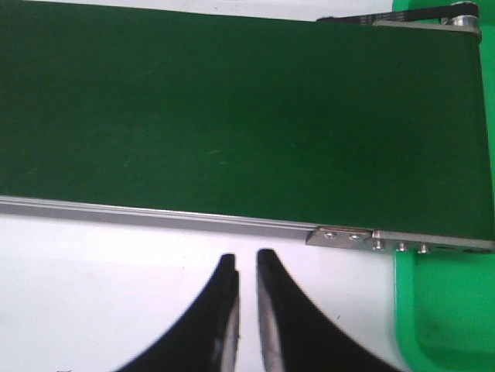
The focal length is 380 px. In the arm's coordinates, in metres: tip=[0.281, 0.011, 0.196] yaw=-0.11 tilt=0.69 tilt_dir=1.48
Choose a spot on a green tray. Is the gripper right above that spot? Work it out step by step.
Green tray: at (444, 288)
Going straight down, the gripper lands at: (257, 294)
Gap right in the image ≈ 0.142 m
Gap up in the image ≈ 0.005 m
Image right, in the arm's axes = (cos(yaw), sin(yaw)) = (cos(-0.11), sin(-0.11)) = (0.994, -0.110)
Image up, in the arm's axes = (-sin(yaw), cos(yaw)) = (0.110, 0.994)
Move = gap right * image right + gap up * image up = 0.142 * (0.994, -0.110) + 0.005 * (0.110, 0.994) = (0.142, -0.011) m
Goal = tip + move = (0.281, 0.011) + (0.142, -0.011) = (0.423, 0.000) m
Distance to move = sqrt(0.142^2 + (-0.011)^2) = 0.142 m
Lined up (within 0.02 m)? 0.142 >= 0.02, so no
